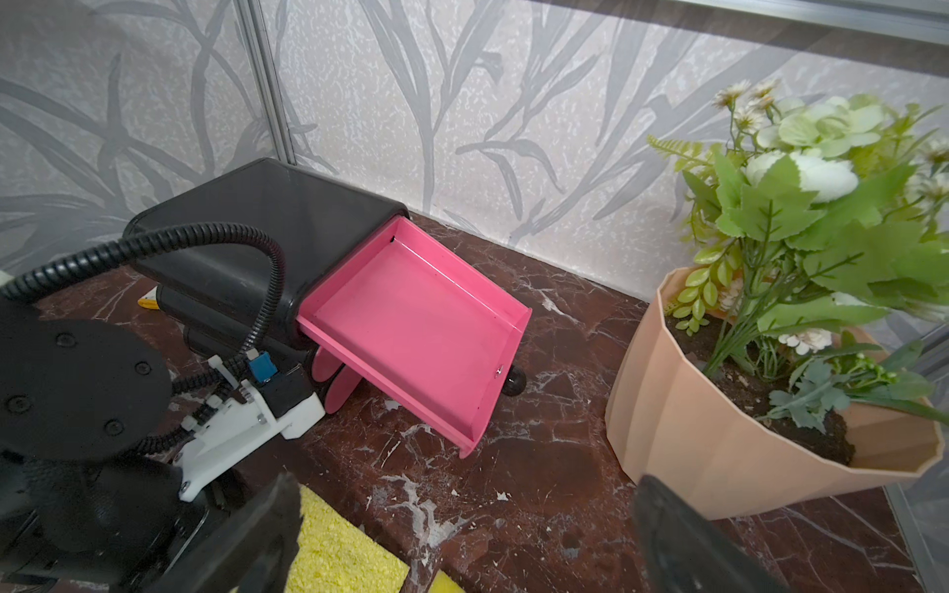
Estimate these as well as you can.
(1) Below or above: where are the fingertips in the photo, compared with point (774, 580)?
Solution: Above.
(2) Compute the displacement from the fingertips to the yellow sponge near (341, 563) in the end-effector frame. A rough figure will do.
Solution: 103 mm to the left, 220 mm down and 93 mm forward.
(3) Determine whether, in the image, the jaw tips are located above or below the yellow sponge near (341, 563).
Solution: Above.
